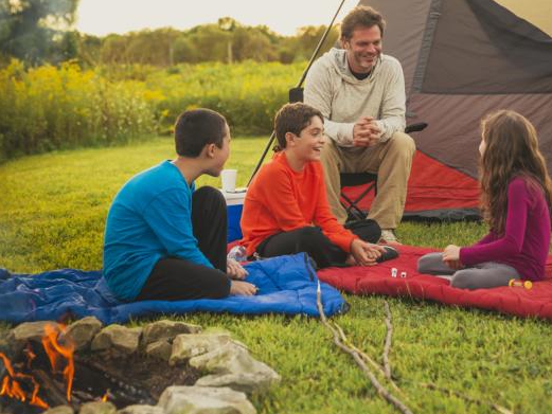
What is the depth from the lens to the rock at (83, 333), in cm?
240.4
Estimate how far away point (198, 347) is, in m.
2.29
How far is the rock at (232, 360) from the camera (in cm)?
217.0
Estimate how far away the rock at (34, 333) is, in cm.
240.6
